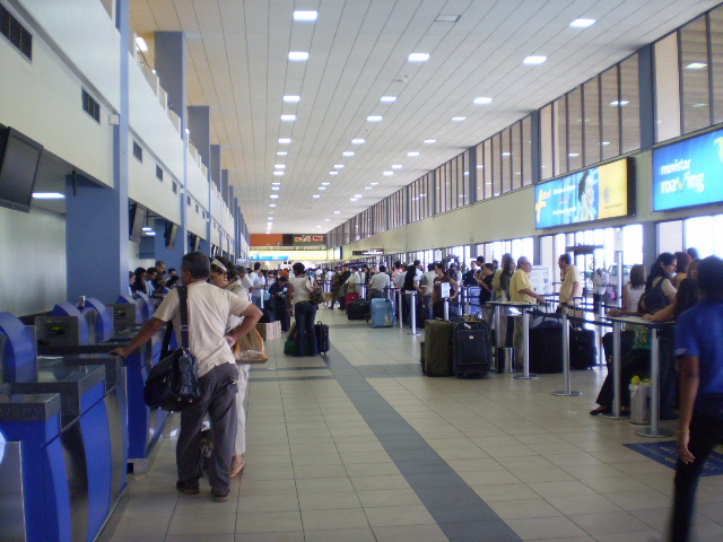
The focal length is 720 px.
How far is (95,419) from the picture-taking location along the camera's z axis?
12.3ft

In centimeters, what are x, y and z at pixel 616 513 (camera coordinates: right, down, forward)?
(152, 145, 429)

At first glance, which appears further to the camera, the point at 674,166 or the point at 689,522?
the point at 674,166

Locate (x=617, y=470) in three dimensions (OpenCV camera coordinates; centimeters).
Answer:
(185, 144, 521)

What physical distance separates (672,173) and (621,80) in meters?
2.91

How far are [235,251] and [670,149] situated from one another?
3084 cm

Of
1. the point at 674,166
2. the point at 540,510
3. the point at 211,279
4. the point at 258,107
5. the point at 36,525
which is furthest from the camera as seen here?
the point at 258,107

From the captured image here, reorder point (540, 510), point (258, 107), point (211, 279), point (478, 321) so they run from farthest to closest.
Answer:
point (258, 107) → point (478, 321) → point (211, 279) → point (540, 510)

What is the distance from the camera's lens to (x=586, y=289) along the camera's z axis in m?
15.6

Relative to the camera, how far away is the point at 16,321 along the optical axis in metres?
4.06

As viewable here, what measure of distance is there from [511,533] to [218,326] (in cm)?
216

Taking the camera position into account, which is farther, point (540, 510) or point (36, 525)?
point (540, 510)

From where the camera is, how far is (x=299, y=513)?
4379 mm

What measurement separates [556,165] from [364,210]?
32427 mm

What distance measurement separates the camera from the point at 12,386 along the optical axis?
3160mm

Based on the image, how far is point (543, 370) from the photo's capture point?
9945 millimetres

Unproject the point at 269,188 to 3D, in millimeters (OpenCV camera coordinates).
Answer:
(-4644, -4188, 36281)

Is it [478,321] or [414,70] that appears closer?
[478,321]

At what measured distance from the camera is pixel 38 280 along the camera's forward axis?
1259cm

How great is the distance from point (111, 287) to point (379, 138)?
50.2ft

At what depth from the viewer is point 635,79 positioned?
46.1 ft

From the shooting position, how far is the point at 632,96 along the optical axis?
46.9 ft

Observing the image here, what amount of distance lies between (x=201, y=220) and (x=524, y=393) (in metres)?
13.7
